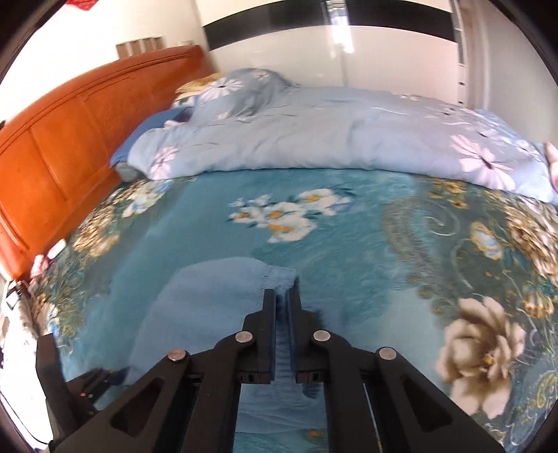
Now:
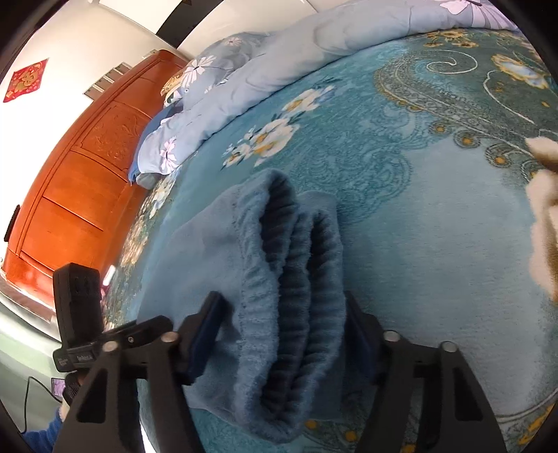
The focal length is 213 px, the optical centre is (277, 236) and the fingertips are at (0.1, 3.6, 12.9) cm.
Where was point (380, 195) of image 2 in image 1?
[368, 312]
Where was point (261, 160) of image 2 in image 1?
[276, 239]
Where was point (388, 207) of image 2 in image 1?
[370, 321]
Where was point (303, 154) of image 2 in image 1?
[318, 257]
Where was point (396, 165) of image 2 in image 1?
[381, 296]
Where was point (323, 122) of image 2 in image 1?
[337, 234]
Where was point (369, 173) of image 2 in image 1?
[364, 295]
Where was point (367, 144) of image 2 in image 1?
[366, 272]
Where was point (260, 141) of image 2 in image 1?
[275, 217]
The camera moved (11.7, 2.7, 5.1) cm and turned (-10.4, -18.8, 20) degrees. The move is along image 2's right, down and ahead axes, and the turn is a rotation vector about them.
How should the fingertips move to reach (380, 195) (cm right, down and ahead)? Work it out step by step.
In image 1: (368, 312)
Lens distortion: too large to triangulate
Depth by eye: about 12.7 cm
Right of the camera: about 6.8 cm
Down from the camera: about -2.7 cm
Offset = (right, down, depth) - fingertips = (6.8, -2.7, 12.7) - (0.1, 3.6, 12.9) = (6.7, -6.3, -0.2) cm
Between the fingers? no
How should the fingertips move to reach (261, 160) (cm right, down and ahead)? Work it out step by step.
In image 1: (276, 239)
Lens distortion: small
With the camera's turn undone = (276, 239) rotated by (10.4, 18.8, -20) degrees = (342, 187)
Shift in x = 342 - 261 = 81 px
Pixels from centre = 342 - 277 = 65 px
Depth = (focal length * move right - pixels from centre * move ahead) / shift = (213 * 11.7 - 65 * 5.1) / 81 = (2492.1 - 331.5) / 81 = 2160.6 / 81 = 26.7 cm
Right of the camera: about -2.1 cm
Down from the camera: about -10.1 cm
Offset = (right, down, depth) - fingertips = (-2.1, -10.1, 26.7) - (0.1, 3.6, 12.9) = (-2.2, -13.7, 13.8) cm
Between the fingers? no
